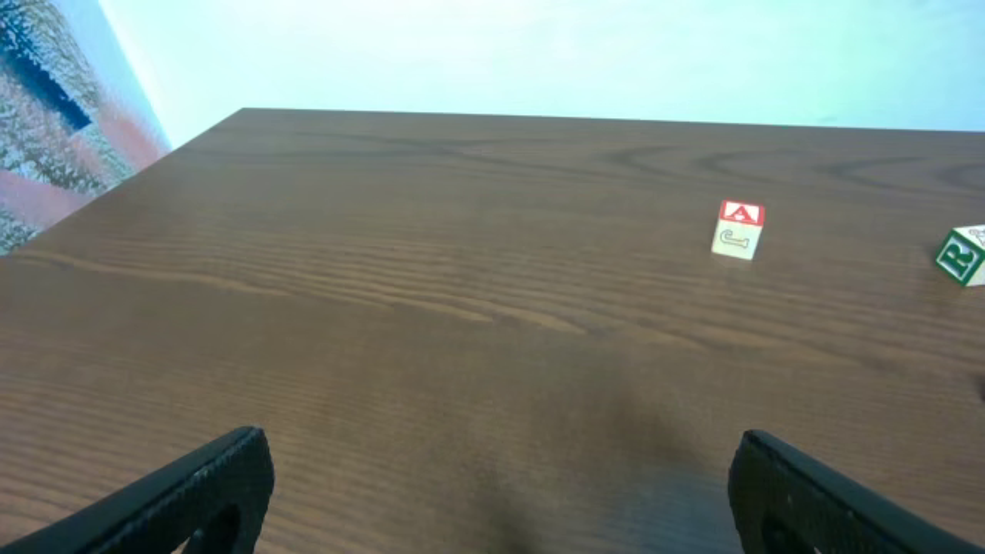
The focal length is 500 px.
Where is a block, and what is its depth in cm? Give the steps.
Location: (741, 216)
Endpoints: (732, 255), (745, 203)
Size in the image = √((745 − 732)² + (255 − 203)²) = 54 px
Real size ≈ 4.0 cm
Depth = focal length × real size / size in the image = 500 × 4.0 / 54 = 37.0 cm
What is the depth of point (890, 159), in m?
0.470
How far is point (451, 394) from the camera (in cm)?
29.4
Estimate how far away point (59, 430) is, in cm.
29.1
